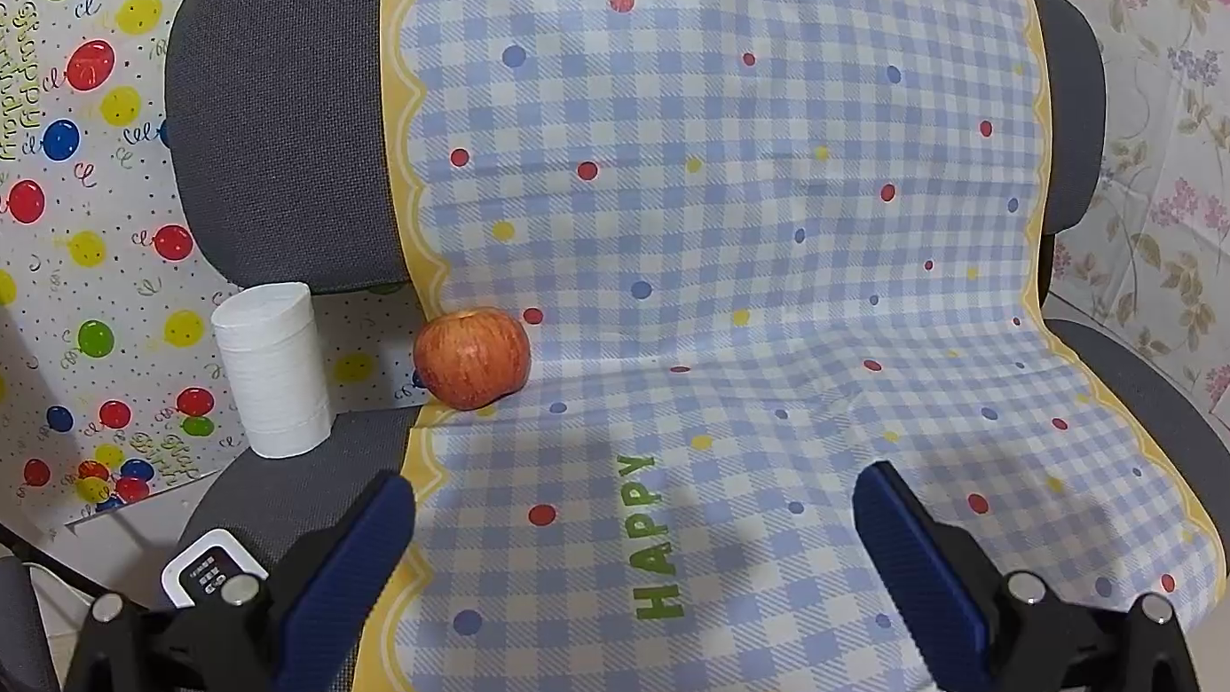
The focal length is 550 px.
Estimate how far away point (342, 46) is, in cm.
28.4
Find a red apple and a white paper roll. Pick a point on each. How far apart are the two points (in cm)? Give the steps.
Red apple: at (469, 356), depth ≈ 34.5 cm
White paper roll: at (267, 336), depth ≈ 28.2 cm
Difference across the image ≈ 11.9 cm
Depth difference = 34.5 − 28.2 = 6.3 cm
Straight-line distance = √(difference across the image² + depth difference²) = √(11.9² + 6.3²) = 13.5 cm
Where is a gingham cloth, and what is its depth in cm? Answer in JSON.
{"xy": [784, 272], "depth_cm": 42.2}
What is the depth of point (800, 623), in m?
0.221
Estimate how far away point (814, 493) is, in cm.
29.1
